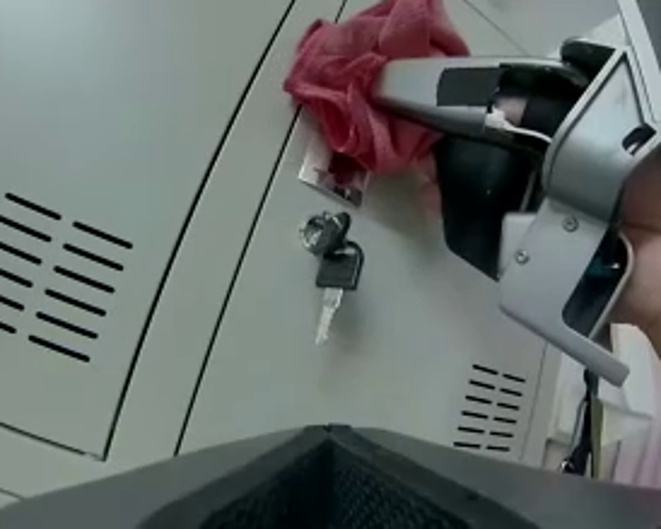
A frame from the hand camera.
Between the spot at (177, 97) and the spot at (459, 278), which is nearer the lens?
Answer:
The spot at (177, 97)
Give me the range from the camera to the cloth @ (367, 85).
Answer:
18.1 cm
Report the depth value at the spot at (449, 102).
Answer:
14.7 cm
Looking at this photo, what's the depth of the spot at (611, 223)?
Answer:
11.1 cm
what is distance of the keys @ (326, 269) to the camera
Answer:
18.0 cm
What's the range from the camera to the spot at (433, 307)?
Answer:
23.6 cm
